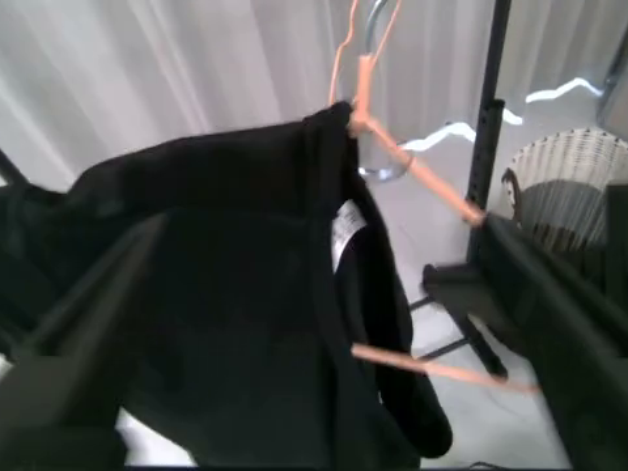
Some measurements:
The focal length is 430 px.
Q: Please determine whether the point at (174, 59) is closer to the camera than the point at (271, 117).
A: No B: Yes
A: B: Yes
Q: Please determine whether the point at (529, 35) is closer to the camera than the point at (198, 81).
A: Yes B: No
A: B: No
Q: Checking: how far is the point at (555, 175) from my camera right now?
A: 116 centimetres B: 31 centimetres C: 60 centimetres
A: A: 116 centimetres
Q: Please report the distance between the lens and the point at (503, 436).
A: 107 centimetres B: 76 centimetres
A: A: 107 centimetres
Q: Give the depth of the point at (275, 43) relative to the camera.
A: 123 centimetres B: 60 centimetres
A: A: 123 centimetres
